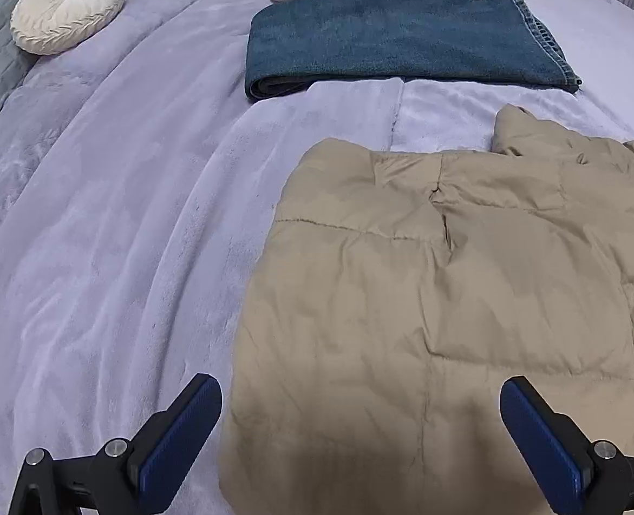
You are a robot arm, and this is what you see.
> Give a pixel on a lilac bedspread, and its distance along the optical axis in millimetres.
(111, 247), 281 mm
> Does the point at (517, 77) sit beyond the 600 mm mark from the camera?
No.
